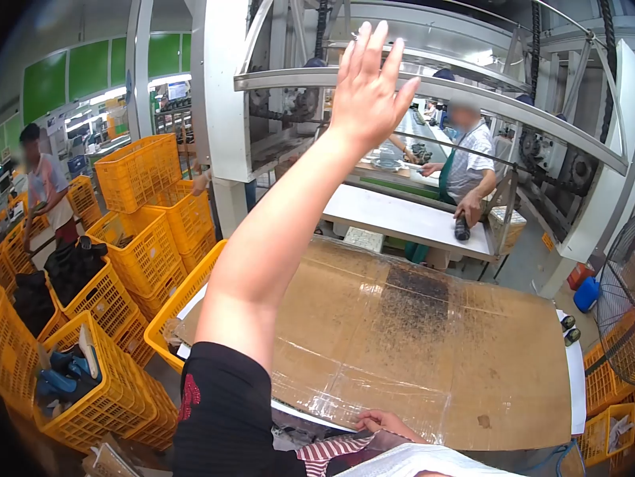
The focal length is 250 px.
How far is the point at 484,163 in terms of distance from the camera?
94.8 centimetres

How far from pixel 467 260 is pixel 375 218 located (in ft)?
6.042

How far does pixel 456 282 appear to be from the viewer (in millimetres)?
820

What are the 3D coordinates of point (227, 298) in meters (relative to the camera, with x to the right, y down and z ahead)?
(-0.084, 0.056, 0.213)

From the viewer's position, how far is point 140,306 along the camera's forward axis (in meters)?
1.417

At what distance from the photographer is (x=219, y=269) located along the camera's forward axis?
22.5 cm

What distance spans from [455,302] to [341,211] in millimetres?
551

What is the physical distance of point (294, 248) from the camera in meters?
0.251

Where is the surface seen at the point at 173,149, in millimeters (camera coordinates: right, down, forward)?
(-1196, -717, 1658)

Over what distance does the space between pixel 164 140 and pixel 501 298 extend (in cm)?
232.6

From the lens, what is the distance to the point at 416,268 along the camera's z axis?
34.71 inches

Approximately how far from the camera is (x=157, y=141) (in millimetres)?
1541

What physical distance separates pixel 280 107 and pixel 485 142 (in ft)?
3.375

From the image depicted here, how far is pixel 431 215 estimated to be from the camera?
92.9 cm

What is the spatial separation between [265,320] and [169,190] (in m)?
2.251

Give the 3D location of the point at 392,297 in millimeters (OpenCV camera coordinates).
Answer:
(243, 194, 756)

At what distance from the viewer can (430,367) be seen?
21.61 inches

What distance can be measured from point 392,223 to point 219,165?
621 millimetres
